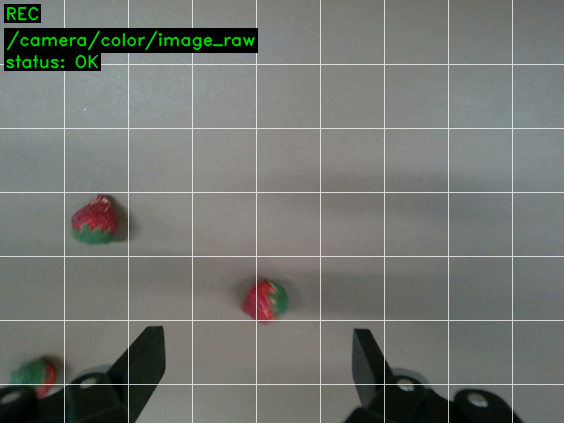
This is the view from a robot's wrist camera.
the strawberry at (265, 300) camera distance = 26.2 centimetres
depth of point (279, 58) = 24.3 centimetres
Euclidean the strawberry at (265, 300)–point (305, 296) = 3.9 centimetres
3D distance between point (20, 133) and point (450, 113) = 32.3 centimetres
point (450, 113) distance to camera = 24.9 centimetres
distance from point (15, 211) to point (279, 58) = 24.0 centimetres
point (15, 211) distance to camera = 27.1 centimetres
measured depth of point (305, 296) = 28.4 centimetres
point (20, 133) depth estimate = 25.7 centimetres
